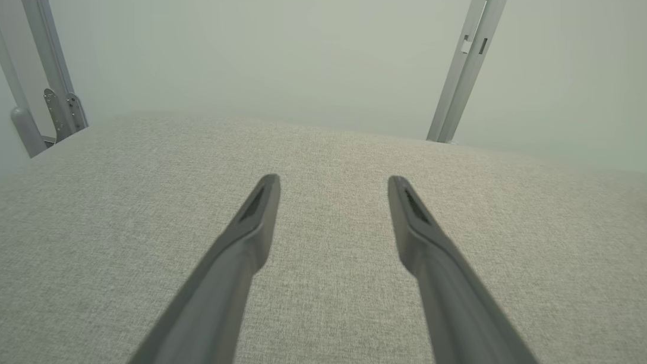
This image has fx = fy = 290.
Would you say the surface at (287,69) or the surface at (516,184) is farther from the camera?
Answer:
the surface at (287,69)
From where this photo was taken, how far away is the surface at (340,102) (millimeters)?
Answer:
728 mm
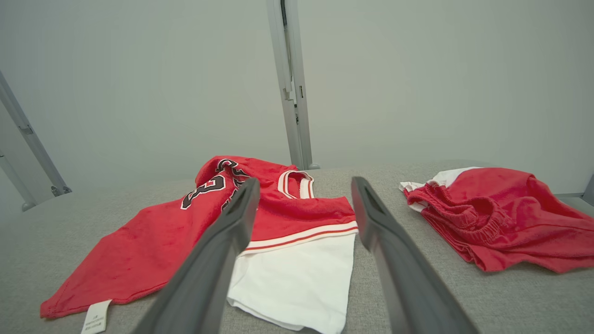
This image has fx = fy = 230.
Would you say the surface at (163,144) or the surface at (359,307) is farther from the camera?
Answer:
the surface at (163,144)
From where this photo was taken, how far away is the surface at (323,194) (millimeters)?
Answer:
381 mm
